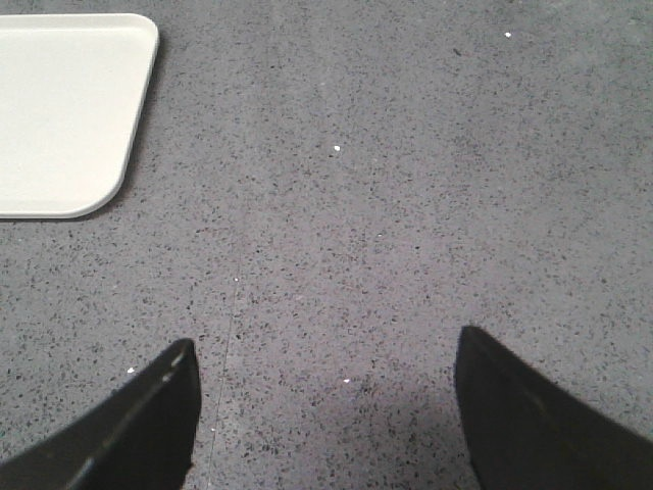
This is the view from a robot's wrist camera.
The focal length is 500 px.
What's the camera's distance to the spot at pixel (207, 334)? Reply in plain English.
The camera is separated from the spot at pixel (207, 334) by 12.1 inches.
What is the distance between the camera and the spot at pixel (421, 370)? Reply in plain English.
The spot at pixel (421, 370) is at a depth of 11.6 inches.
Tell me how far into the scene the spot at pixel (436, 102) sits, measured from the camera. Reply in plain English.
In this image, the depth of the spot at pixel (436, 102) is roughly 16.2 inches.
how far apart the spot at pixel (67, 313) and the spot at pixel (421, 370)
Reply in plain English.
The direct distance between the spot at pixel (67, 313) and the spot at pixel (421, 370) works out to 8.7 inches.
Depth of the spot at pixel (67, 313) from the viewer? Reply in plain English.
The spot at pixel (67, 313) is at a depth of 12.4 inches.
